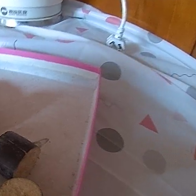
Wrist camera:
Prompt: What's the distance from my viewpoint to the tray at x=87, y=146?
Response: Roughly 16.9 centimeters.

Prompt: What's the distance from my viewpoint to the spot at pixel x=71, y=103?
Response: Roughly 24.1 centimeters.

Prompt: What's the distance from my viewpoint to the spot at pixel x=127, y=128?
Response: Roughly 24.1 centimeters.

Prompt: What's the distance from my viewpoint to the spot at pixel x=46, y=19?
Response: Roughly 41.1 centimeters.

